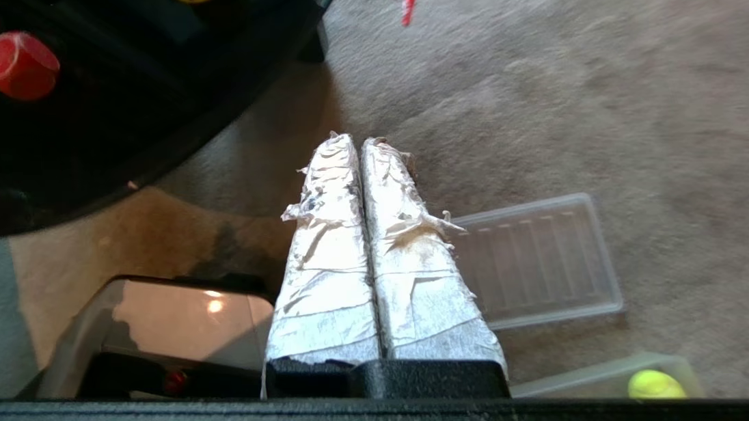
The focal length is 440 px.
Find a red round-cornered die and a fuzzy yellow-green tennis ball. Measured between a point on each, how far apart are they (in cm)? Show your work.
Red round-cornered die: pixel (21, 64), depth ≈ 43.2 cm
Fuzzy yellow-green tennis ball: pixel (656, 385), depth ≈ 58.5 cm
Gap across the image ≈ 84.5 cm
Depth gap = 58.5 - 43.2 = 15.3 cm
Distance = √(gap across the image² + depth gap²) = √(84.5² + 15.3²) = 85.9 cm
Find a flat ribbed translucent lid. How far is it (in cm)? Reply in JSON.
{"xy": [541, 264], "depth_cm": 69.5}
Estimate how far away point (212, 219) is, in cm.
86.8
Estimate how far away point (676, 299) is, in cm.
64.3
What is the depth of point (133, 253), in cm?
90.2
